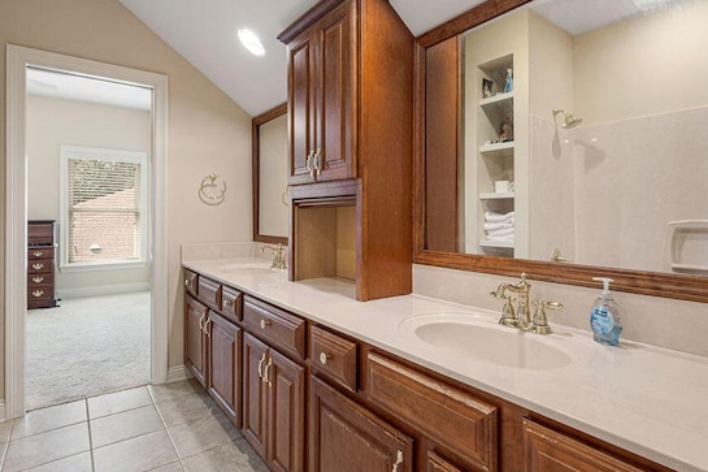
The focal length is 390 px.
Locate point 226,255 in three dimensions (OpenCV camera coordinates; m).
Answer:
(-1.02, 0.15, 3.10)

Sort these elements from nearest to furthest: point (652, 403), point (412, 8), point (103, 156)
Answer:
point (652, 403) → point (412, 8) → point (103, 156)

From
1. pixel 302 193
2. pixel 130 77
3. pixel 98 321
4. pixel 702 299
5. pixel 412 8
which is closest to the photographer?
pixel 702 299

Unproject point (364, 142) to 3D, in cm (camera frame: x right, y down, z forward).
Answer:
(4, -38, 158)

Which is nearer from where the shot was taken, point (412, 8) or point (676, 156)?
point (676, 156)

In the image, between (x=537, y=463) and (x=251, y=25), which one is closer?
(x=537, y=463)

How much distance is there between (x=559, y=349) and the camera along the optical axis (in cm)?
113

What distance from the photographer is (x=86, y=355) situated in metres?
3.35

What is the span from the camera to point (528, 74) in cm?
144

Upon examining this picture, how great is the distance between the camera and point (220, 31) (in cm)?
237

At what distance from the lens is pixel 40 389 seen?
2.71 meters

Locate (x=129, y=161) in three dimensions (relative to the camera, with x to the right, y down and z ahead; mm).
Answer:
(-3353, -1109, 5751)

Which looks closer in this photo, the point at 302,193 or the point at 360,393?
the point at 360,393

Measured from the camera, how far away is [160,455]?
78.6 inches

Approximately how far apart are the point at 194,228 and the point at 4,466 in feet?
5.36

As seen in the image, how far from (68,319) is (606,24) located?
17.8 feet

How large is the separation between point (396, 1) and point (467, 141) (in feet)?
2.19

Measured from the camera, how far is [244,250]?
10.5ft

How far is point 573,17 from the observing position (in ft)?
4.26

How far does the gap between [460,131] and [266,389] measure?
1402mm

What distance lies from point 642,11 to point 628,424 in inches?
45.8

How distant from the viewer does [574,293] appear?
1.26 m

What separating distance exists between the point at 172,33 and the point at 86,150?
3.70 meters
